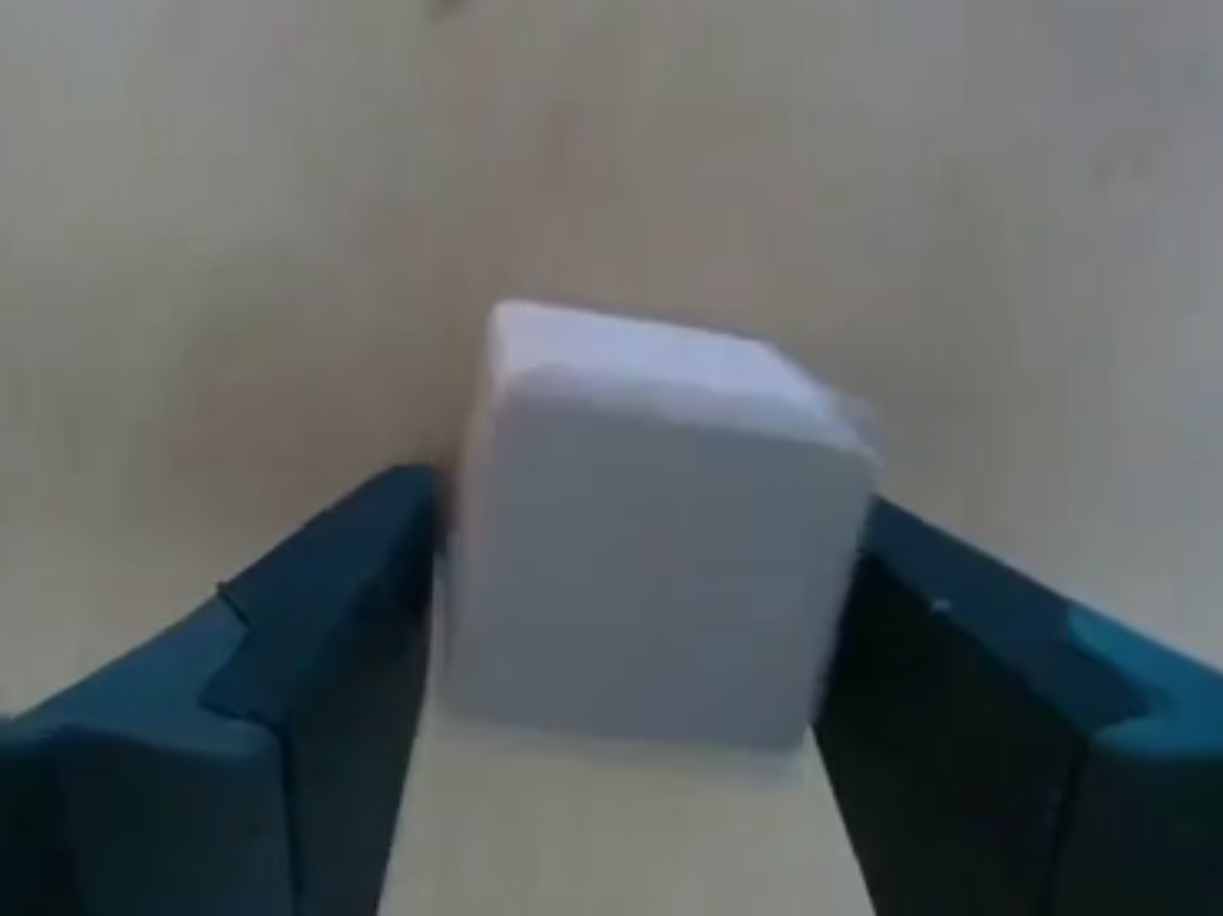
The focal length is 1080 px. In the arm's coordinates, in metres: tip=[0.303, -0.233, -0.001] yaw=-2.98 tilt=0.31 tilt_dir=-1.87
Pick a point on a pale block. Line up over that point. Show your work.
Pale block: pixel (649, 527)
Spot straight below the gripper: (594, 526)
Gap right in the picture ≈ -0.001 m
Gap up in the picture ≈ 0.006 m
Picture right, in the arm's axes = (cos(yaw), sin(yaw)) = (cos(-2.98), sin(-2.98)) = (-0.987, -0.161)
Picture up, in the arm's axes = (-sin(yaw), cos(yaw)) = (0.161, -0.987)
Move = gap right * picture right + gap up * picture up = -0.001 * (-0.987, -0.161) + 0.006 * (0.161, -0.987) = (0.002, -0.006) m
Goal = tip + move = (0.303, -0.233) + (0.002, -0.006) = (0.305, -0.239) m
Distance to move = sqrt(0.002^2 + (-0.006)^2) = 0.006 m
Lined up before moving (within 0.02 m)? 0.006 < 0.02, so yes
